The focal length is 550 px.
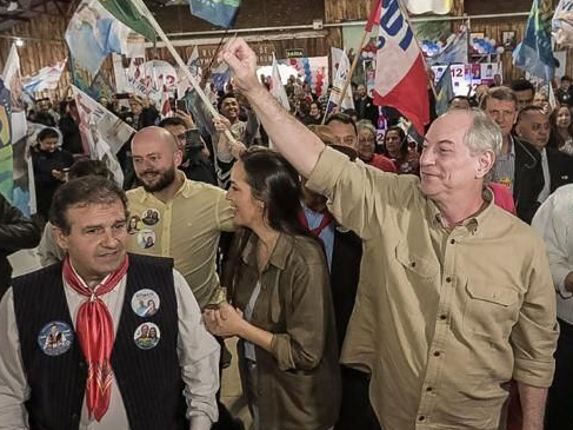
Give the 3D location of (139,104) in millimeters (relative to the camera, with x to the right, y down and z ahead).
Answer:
(-2556, -2005, 10192)

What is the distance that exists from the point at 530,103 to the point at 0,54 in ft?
68.2

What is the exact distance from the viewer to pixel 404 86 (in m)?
3.23

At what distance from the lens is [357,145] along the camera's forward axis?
12.6 feet

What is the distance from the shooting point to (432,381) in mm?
1812

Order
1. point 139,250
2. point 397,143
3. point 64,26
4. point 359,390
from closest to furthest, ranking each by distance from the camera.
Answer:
1. point 359,390
2. point 139,250
3. point 397,143
4. point 64,26

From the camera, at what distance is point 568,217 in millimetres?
2457

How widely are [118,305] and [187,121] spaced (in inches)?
158

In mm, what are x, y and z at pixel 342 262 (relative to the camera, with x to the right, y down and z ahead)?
(281, 219, 2587)

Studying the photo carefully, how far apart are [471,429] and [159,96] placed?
13.7 metres

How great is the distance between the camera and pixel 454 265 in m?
1.74

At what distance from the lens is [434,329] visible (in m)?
1.79

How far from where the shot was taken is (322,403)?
2.10 m

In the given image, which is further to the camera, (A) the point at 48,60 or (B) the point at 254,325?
(A) the point at 48,60

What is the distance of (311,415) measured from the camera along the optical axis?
2075 millimetres

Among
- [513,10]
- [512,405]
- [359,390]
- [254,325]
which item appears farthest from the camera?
[513,10]

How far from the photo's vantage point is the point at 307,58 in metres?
18.1

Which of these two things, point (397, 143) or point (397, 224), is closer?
point (397, 224)

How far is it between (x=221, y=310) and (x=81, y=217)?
558 millimetres

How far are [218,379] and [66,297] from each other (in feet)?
2.09

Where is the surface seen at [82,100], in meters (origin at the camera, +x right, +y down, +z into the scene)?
(-1.63, -0.95, 4.74)

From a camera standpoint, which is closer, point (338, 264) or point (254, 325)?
point (254, 325)

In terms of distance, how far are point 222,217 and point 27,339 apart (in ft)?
4.08
